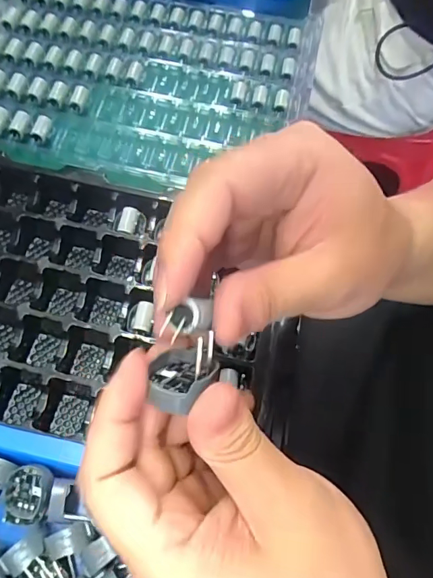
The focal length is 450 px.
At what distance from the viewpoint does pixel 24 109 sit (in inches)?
15.30

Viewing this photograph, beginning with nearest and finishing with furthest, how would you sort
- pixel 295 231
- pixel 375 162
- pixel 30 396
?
pixel 295 231 → pixel 30 396 → pixel 375 162

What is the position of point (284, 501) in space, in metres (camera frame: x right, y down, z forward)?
(0.023, 0.072, 0.151)

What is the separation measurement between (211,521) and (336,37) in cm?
76.8

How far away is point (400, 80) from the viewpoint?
2.253 ft

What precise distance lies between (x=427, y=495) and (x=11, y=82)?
462mm

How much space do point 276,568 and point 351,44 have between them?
2.476ft

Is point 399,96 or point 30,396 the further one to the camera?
point 399,96

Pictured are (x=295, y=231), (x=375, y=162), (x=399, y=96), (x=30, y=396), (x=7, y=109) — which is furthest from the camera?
(x=375, y=162)

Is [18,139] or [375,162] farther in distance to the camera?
[375,162]

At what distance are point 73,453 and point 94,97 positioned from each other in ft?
1.02

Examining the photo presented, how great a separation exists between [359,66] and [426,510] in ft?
2.11

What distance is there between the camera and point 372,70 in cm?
71.1

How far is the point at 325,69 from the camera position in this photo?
28.60 inches

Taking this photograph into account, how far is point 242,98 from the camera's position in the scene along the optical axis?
0.42 m

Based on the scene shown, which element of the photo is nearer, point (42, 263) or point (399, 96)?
point (42, 263)

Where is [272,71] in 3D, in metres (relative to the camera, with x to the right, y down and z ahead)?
(0.051, -0.203, 0.437)

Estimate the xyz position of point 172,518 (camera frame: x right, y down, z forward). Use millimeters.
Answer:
(-15, 79, 150)

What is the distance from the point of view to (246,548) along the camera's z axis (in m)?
0.15

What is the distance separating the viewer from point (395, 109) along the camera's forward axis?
732mm

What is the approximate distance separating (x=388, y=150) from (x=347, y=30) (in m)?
0.22

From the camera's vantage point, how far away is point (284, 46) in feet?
1.49

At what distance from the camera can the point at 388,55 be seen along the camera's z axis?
68.0cm
